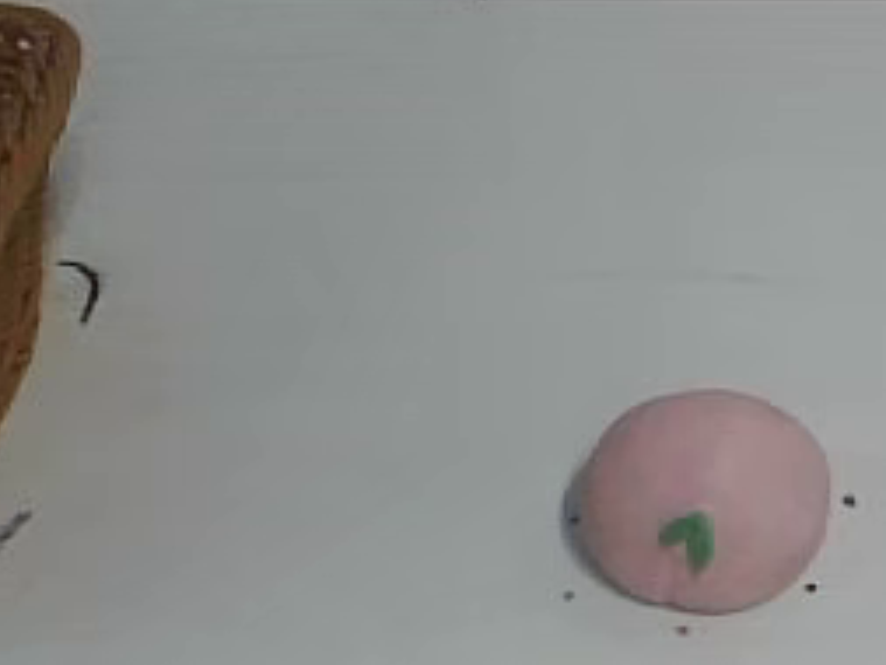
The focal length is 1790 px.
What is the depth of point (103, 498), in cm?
51.1
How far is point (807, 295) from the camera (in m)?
0.57
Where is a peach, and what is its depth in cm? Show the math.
Pixel: (712, 498)
Opposite edges: (596, 448), (815, 558)
Span in pixels = √((815 - 596)² + (558 - 448)²) = 245 px
Actual span ≈ 6.7 cm
Distance from the camera = focal length × actual span / span in pixels = 1790 × 6.7 / 245 = 49.0 cm
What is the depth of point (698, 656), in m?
0.46
